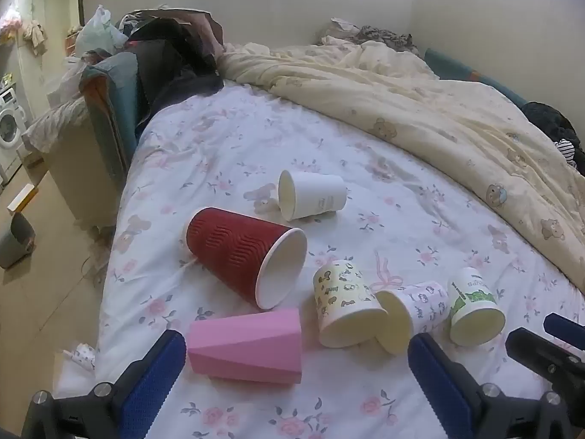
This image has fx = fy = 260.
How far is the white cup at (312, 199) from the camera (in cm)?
35.3
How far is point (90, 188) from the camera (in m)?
0.626
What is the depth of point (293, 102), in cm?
63.7
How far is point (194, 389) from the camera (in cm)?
20.7
